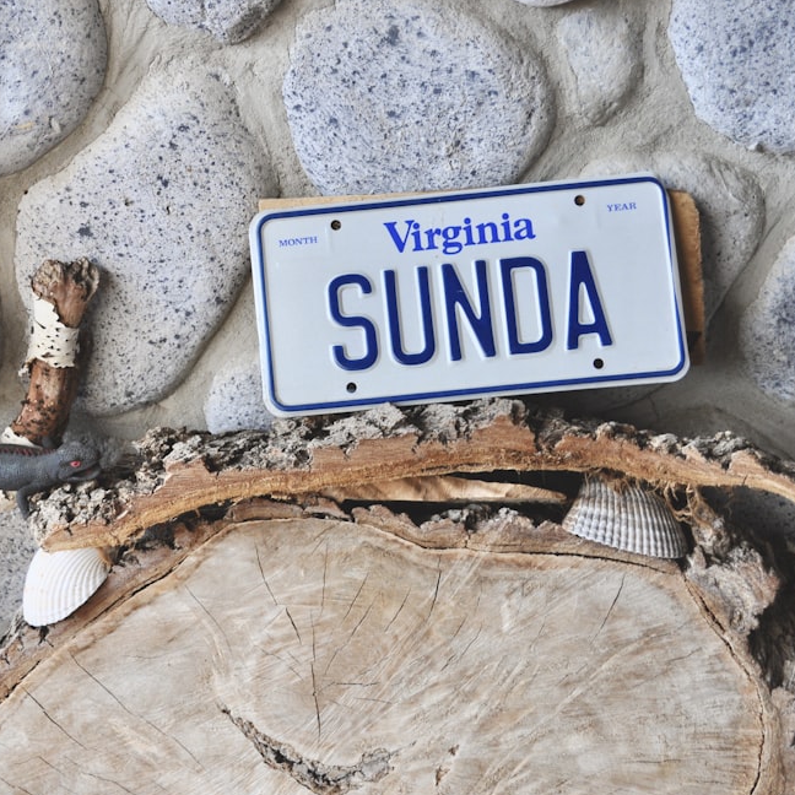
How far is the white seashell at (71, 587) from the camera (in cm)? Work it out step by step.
Edges: (25, 576), (108, 575)
Real span ≈ 5.8 cm
Span in pixels = √((108 - 25)² + (576 - 575)²) = 83 px
Focal length ≈ 930 px
Distance from the camera = focal length × real span / span in pixels = 930 × 5.8 / 83 = 65.0 cm
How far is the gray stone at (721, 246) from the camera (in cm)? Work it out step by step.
Edges: (589, 162), (719, 306)
Real span ≈ 14.6 cm
Span in pixels = √((719 - 589)² + (306 - 162)²) = 194 px
Distance from the camera = focal length × real span / span in pixels = 930 × 14.6 / 194 = 70.0 cm
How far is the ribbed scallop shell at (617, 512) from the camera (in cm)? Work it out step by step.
Edges: (566, 512), (687, 552)
Real span ≈ 8.7 cm
Span in pixels = √((687 - 566)² + (552 - 512)²) = 127 px
Distance from the camera = focal length × real span / span in pixels = 930 × 8.7 / 127 = 63.7 cm
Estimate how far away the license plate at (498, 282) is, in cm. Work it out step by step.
Edges: (258, 312), (683, 273)
Real span ≈ 30.9 cm
Span in pixels = √((683 - 258)² + (312 - 273)²) = 427 px
Distance from the camera = focal length × real span / span in pixels = 930 × 30.9 / 427 = 67.3 cm
